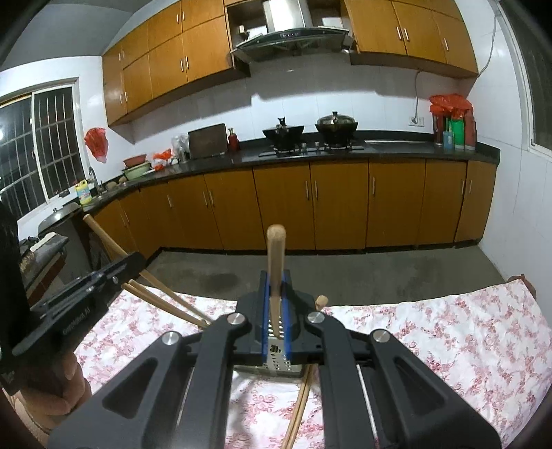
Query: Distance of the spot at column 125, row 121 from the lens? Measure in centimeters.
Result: Approximately 179.9 cm.
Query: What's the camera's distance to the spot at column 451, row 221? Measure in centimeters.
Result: 119.9 cm or so.
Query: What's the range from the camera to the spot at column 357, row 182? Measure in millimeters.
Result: Approximately 1269 mm.
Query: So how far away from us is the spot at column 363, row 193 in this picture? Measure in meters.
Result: About 1.294 m.
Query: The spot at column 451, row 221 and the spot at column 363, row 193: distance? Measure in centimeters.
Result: About 79.3 cm.
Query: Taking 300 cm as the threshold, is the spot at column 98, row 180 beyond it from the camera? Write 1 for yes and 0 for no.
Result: 0
